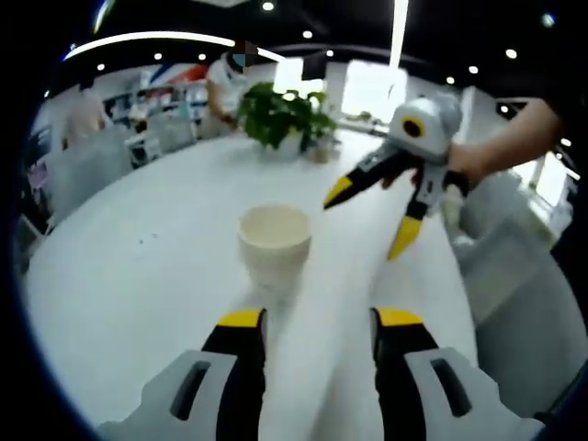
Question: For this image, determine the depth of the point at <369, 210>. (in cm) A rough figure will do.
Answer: 46

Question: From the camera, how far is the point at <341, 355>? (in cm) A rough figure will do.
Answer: 18

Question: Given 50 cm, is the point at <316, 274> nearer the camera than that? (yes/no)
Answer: Yes

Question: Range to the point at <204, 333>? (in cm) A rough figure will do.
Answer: 18

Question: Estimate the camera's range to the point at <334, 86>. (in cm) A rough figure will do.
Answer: 412

